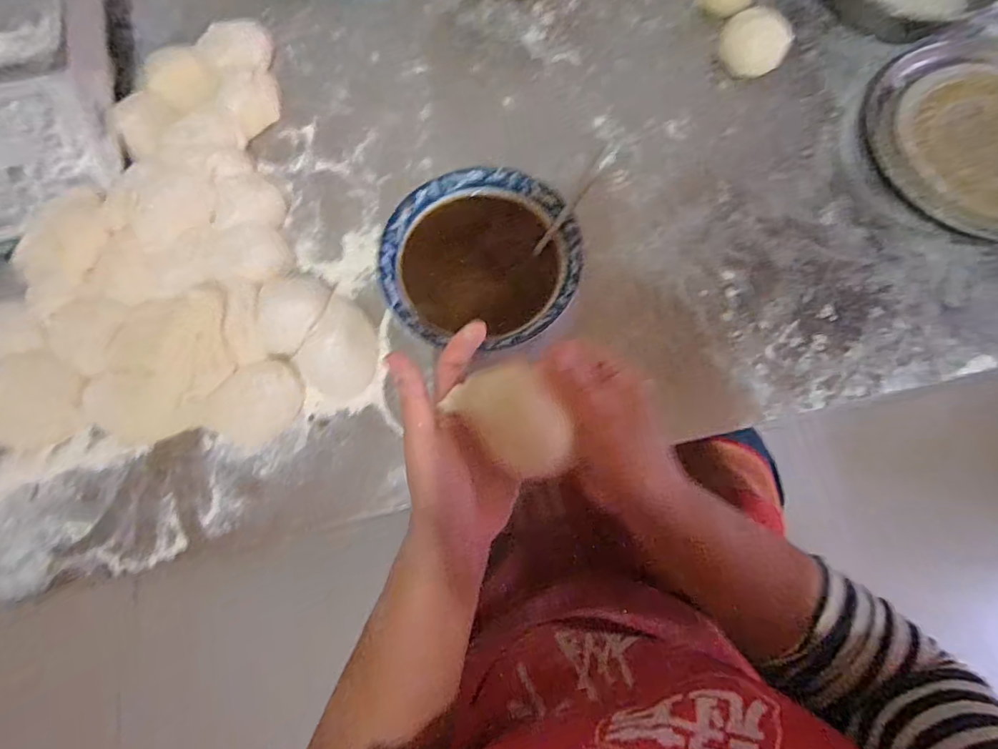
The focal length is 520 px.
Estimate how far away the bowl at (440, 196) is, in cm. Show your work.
Edges: (377, 259), (584, 259)
Actual span ~ 18.9 cm
Span in the image = 584 - 377 = 207 px
Depth = focal length * actual span / span in the image = 520 * 18.9 / 207 = 47.5 cm
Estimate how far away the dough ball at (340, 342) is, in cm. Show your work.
Edges: (362, 309), (311, 387)
Actual span ~ 8.5 cm
Span in the image = sqrt((362 - 311)**2 + (387 - 309)**2) = 93 px
Depth = focal length * actual span / span in the image = 520 * 8.5 / 93 = 47.5 cm
